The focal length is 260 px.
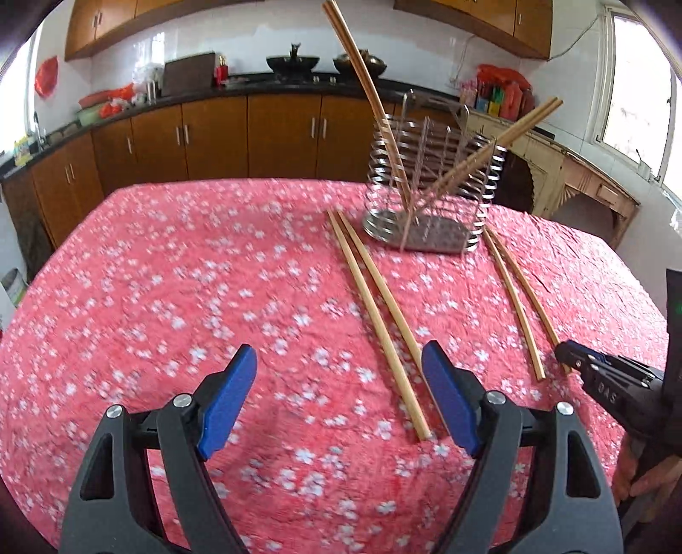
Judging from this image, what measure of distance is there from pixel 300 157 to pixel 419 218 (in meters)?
1.13

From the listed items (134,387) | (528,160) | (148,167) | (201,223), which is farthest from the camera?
(148,167)

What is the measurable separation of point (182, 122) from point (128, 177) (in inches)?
21.02

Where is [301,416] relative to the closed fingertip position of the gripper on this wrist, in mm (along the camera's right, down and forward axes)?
(-22, 43, 1)

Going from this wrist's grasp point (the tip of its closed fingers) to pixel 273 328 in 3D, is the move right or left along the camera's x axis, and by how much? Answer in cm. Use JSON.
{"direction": "left", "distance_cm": 4.6}

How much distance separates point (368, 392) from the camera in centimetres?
14.7

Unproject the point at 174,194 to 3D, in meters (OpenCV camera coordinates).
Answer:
(-0.240, -0.120, 0.314)

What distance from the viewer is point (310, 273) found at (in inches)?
8.69

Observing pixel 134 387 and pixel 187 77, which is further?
pixel 187 77

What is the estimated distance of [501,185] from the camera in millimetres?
1068

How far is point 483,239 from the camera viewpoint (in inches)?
11.96

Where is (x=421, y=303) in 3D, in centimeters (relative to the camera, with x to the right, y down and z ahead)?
(6.6, 2.2, 20.7)

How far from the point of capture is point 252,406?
0.431 feet

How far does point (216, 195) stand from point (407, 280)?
0.880ft

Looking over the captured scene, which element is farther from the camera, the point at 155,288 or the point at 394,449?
the point at 155,288

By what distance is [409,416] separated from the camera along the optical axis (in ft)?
0.45

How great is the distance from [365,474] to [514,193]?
132.9 cm

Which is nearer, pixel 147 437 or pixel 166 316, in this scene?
pixel 147 437

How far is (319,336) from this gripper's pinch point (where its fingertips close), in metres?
0.05

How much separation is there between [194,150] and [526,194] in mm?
1715

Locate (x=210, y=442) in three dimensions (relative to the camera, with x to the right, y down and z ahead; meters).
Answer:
(-0.038, 0.049, 0.060)

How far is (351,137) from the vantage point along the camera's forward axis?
3.913 ft

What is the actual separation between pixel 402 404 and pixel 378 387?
0.02m

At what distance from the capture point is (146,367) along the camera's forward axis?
13.3 cm

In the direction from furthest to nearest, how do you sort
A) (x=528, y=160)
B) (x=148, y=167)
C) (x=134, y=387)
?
(x=148, y=167) > (x=528, y=160) > (x=134, y=387)

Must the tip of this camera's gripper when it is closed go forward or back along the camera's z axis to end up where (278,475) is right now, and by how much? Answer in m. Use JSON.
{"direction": "back", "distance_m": 0.027}

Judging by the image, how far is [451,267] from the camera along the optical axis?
0.816ft
